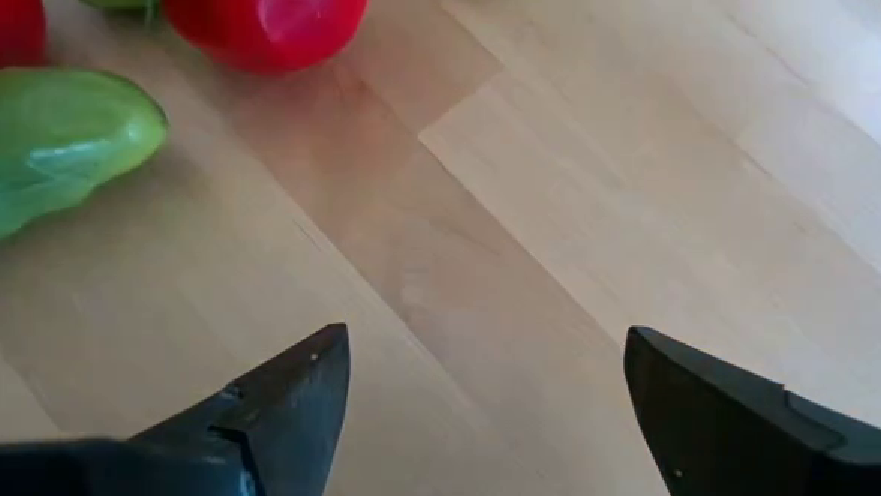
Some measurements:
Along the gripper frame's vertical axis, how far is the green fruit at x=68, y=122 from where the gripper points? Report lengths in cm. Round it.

You'd move 5 cm up.

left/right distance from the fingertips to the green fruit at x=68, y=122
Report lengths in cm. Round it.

Something like 11 cm to the left.

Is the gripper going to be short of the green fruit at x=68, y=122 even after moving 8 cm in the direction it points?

no

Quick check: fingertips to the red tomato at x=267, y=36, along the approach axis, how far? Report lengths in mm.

Estimated 63 mm.

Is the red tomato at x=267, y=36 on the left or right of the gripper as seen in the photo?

It's left for the red tomato at x=267, y=36.

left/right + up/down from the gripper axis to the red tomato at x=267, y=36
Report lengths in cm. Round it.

Move the gripper 7 cm to the left and 7 cm up.

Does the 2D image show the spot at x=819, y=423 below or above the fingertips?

In the 2D image, the spot at x=819, y=423 is below the fingertips.

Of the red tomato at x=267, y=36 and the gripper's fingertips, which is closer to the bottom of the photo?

The gripper's fingertips are nearer the bottom of the photo than the red tomato at x=267, y=36.

